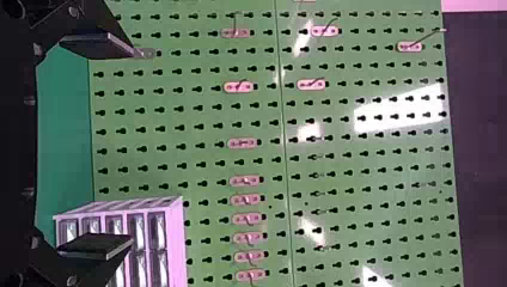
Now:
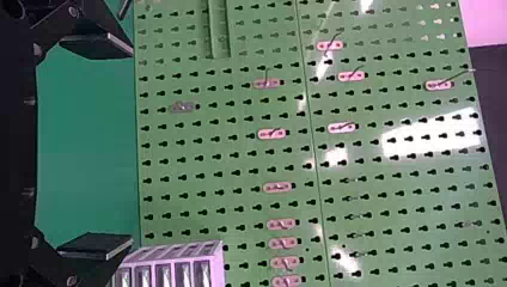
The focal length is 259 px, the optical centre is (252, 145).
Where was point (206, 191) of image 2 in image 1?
[166, 145]
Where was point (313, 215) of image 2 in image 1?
[278, 173]
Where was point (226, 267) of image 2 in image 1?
[187, 223]
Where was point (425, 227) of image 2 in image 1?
[384, 187]
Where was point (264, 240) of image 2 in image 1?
[227, 197]
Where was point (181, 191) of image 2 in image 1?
[139, 145]
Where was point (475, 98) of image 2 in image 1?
[442, 63]
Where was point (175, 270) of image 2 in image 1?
[127, 221]
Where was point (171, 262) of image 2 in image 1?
[123, 213]
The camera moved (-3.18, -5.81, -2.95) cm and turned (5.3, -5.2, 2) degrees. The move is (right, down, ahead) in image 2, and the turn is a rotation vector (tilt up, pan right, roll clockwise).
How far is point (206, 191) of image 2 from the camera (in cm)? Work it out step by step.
In image 1: (166, 145)
Lens distortion: small
Corrected for the turn = (166, 145) rotated by (-5.3, 5.2, -2) degrees = (192, 171)
Disparity in y = 171 - 191 = -20 px
Pixels from centre = 171 - 145 = 26 px
Depth = (focal length · move down - pixels from centre · move ahead) / disparity = (259 · (-5.81) - 26 · (-2.95)) / (-20) = (-1504.79 - (-76.7)) / (-20) = -1428.09 / (-20) = 71.4 cm
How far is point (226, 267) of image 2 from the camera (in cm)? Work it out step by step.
In image 1: (187, 223)
Lens distortion: small
Corrected for the turn = (187, 223) rotated by (-5.3, 5.2, -2) degrees = (213, 250)
Disparity in y = 250 - 267 = -17 px
Pixels from centre = 250 - 145 = 105 px
Depth = (focal length · move down - pixels from centre · move ahead) / disparity = (259 · (-5.81) - 105 · (-2.95)) / (-17) = (-1504.79 - (-309.75)) / (-17) = -1195.04 / (-17) = 70.3 cm
